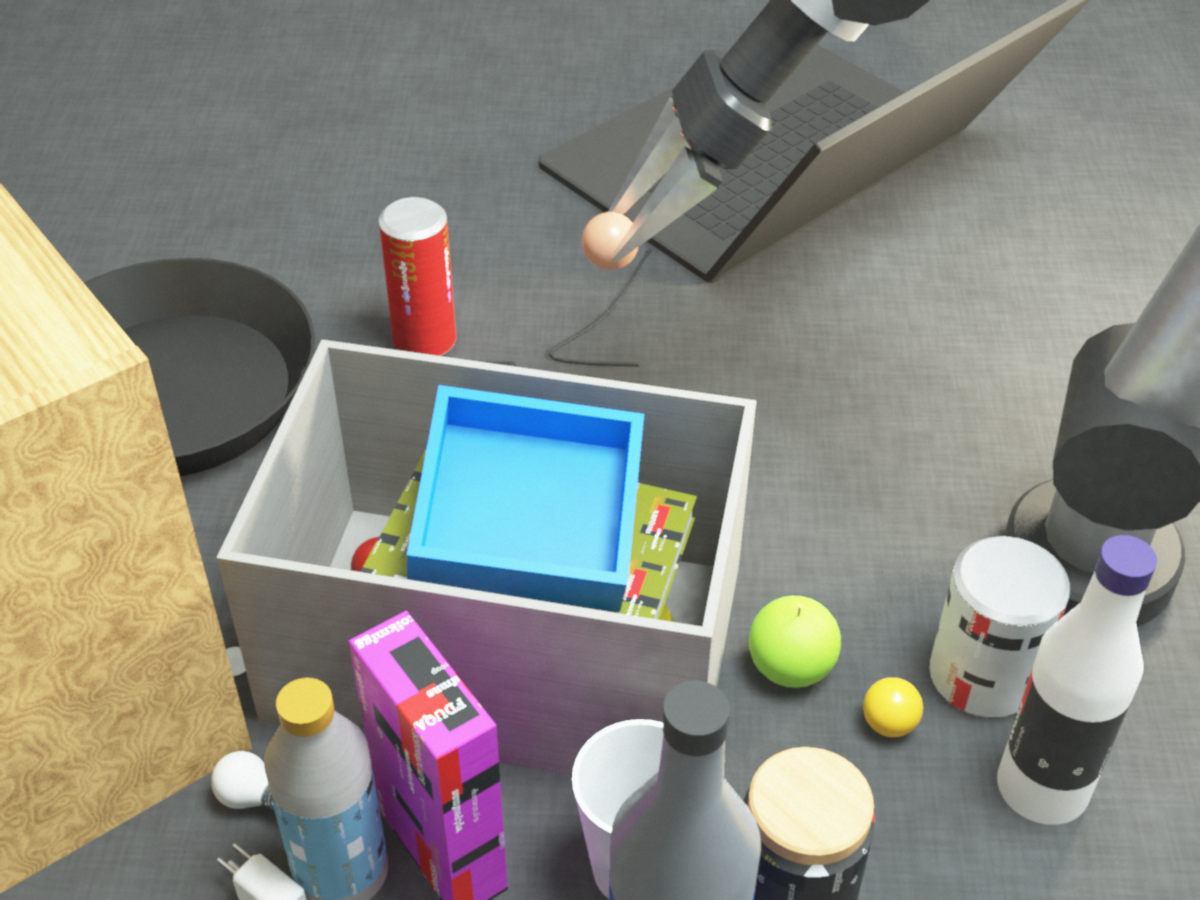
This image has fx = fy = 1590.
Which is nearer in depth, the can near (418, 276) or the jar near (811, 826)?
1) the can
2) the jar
2) the jar
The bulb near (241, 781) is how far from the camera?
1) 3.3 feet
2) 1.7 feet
1) 3.3 feet
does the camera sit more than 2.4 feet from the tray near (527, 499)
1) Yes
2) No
1) Yes
